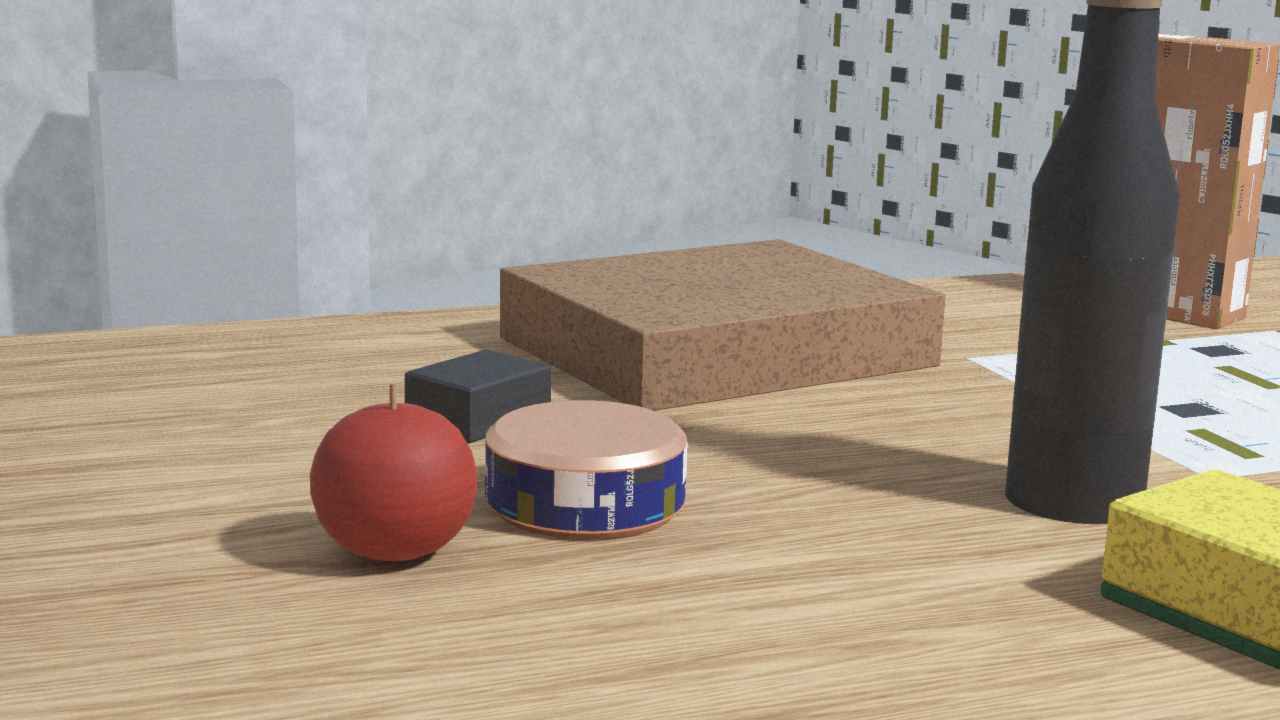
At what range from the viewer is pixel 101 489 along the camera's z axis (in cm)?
75.4

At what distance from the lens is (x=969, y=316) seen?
42.70 inches

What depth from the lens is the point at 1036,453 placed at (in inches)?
29.46

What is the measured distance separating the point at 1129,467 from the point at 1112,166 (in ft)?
0.423

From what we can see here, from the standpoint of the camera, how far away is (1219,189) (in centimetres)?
105.1

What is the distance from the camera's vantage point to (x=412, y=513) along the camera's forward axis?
65.8 cm

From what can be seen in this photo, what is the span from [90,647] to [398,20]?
3.706m

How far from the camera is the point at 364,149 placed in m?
3.452

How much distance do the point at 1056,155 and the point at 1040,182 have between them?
13 millimetres

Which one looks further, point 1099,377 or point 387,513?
point 1099,377

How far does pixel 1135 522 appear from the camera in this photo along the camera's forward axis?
65.2cm

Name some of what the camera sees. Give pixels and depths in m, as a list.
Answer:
- box (718, 321): 0.892 m
- bottle (1096, 282): 0.718 m

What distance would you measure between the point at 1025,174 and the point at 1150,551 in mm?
4169

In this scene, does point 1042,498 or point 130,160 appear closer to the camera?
point 1042,498

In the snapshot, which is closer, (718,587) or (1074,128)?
(718,587)

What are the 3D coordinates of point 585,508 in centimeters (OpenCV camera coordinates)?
(-2.2, 6.0, 70.6)

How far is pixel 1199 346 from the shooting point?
1.030m

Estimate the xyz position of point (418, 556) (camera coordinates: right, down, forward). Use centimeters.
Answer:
(-8.5, 7.6, 67.6)
